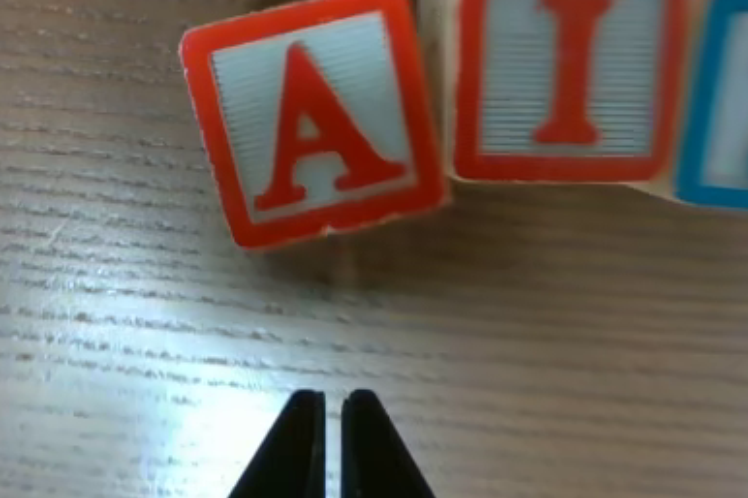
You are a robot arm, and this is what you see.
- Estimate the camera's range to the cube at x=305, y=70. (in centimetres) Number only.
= 8.0
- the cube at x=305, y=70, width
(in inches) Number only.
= 1.2
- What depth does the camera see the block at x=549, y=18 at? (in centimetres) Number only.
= 7.8
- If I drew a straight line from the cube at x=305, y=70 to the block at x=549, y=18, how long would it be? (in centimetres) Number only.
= 3.1
